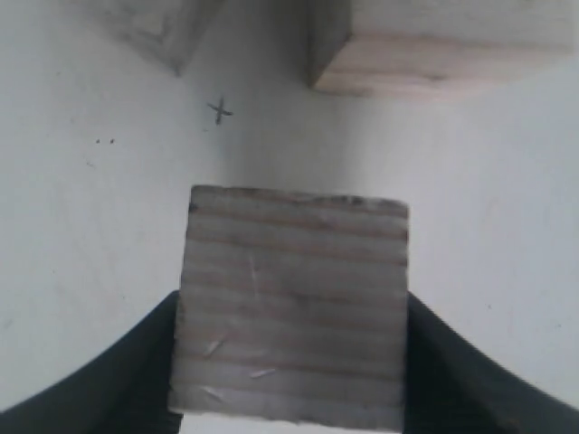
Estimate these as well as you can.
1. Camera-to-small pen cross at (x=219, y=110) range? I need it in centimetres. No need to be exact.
16 cm
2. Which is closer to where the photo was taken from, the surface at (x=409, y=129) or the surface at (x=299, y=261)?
the surface at (x=299, y=261)
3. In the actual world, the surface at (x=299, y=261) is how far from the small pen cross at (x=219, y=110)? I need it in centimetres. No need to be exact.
9 cm
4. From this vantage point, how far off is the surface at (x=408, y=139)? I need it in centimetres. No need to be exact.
17 cm
